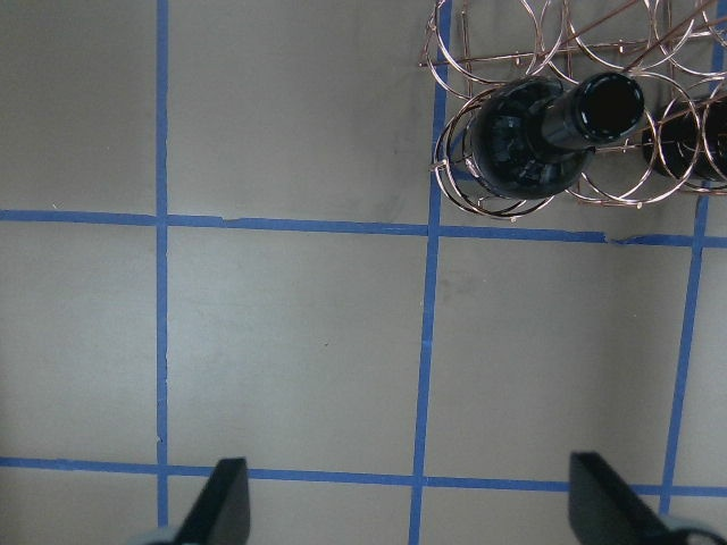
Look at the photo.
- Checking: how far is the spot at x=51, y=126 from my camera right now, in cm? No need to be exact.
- around 46cm
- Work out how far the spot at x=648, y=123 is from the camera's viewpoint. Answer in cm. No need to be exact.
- around 45cm
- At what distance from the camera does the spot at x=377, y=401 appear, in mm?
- around 493mm
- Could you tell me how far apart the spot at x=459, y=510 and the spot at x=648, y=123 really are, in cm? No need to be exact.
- around 40cm
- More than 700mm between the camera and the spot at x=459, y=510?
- no
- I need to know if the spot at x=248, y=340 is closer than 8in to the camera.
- no
